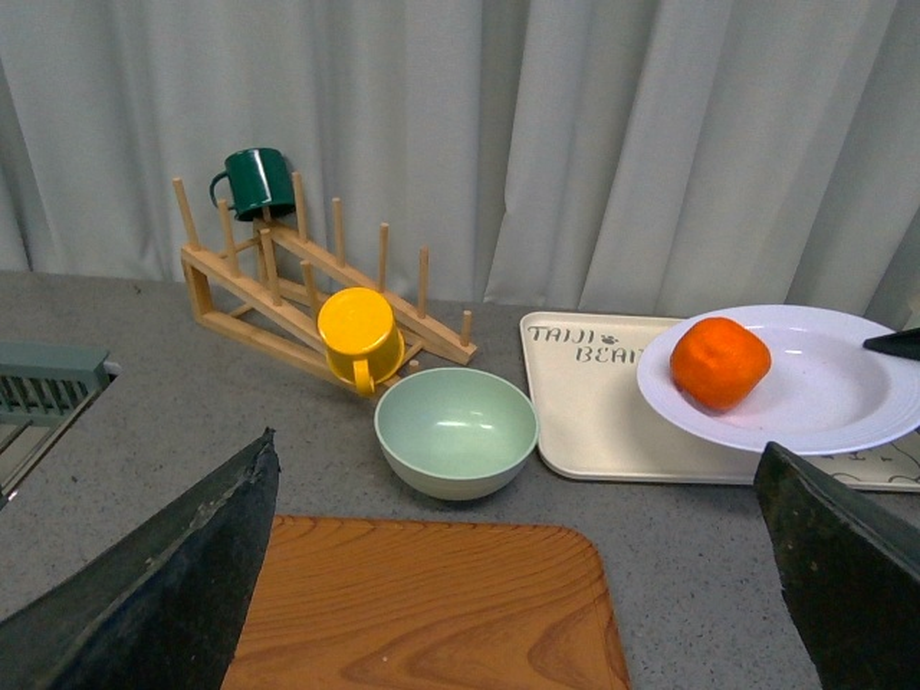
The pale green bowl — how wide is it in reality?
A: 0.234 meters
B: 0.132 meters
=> B: 0.132 meters
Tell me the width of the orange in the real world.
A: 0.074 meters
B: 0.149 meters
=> A: 0.074 meters
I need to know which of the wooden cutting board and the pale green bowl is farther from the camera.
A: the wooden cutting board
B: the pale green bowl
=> B: the pale green bowl
